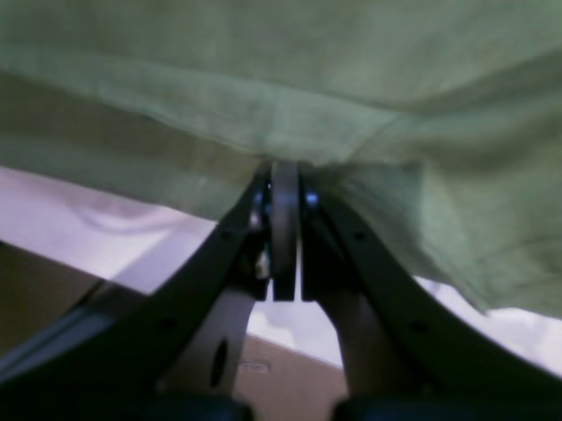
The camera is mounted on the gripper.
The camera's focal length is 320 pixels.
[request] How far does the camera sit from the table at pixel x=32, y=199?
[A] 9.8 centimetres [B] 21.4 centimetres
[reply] B
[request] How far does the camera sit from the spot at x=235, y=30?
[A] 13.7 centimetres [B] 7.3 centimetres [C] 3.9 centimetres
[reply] A
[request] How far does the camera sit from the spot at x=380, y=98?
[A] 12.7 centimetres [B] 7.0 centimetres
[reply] A
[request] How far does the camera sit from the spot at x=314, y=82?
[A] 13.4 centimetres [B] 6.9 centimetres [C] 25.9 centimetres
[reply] A
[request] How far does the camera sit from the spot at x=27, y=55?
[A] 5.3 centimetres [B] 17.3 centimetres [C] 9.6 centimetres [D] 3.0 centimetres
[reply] B
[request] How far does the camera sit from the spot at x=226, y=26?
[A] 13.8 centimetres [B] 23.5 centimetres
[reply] A
